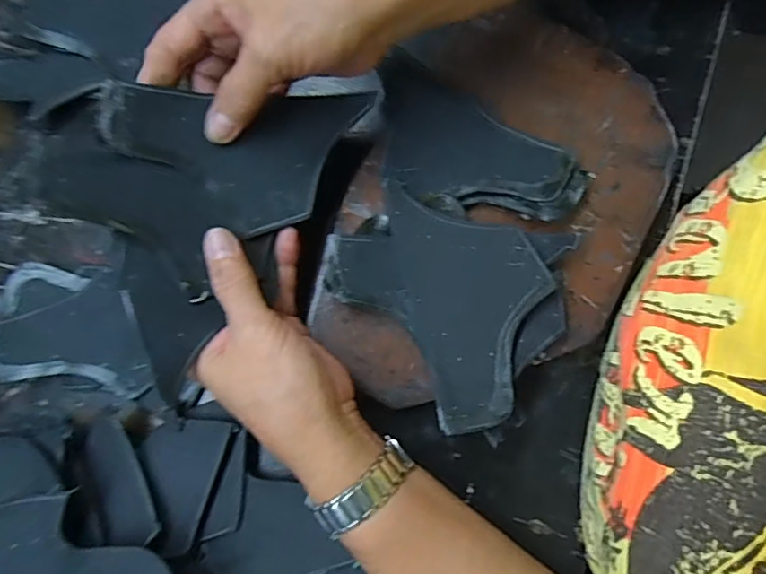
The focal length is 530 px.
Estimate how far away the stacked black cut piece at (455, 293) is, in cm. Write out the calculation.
Edge pixels: (339, 237), (492, 427)
True span ≈ 14.1 cm
Span in pixels = √((492 − 339)² + (427 − 237)²) = 244 px
Distance from the camera = focal length × true span / span in pixels = 530 × 14.1 / 244 = 30.6 cm
